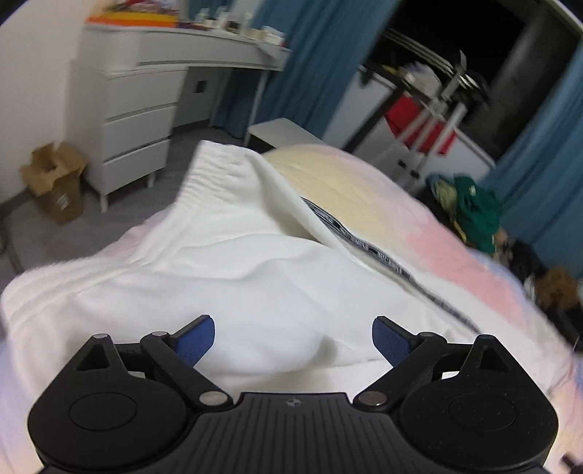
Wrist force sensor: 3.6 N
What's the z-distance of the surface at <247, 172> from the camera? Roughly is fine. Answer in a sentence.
In this image, the depth of the surface at <247, 172> is roughly 1 ft.
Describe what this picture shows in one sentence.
A pale, rumpled cover lies spread out in a room with white drawers and blue curtains, with two black gripper fingers in the foreground.
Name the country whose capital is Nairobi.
Nairobi is the capital of Kenya.
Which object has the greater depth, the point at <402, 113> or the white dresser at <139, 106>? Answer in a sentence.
Out of the point at <402, 113> and the white dresser at <139, 106>, the one further from the camera is the point at <402, 113>.
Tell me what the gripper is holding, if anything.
Nothing between its fingers.
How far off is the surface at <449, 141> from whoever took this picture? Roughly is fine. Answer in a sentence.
The surface at <449, 141> sits 4 ft from the camera.
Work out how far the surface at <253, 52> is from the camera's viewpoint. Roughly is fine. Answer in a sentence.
The estimated depth of the surface at <253, 52> from the camera is 4 ft.
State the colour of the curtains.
The curtains are blue.
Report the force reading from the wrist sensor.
The wrist force sensor reads 3.6 N.
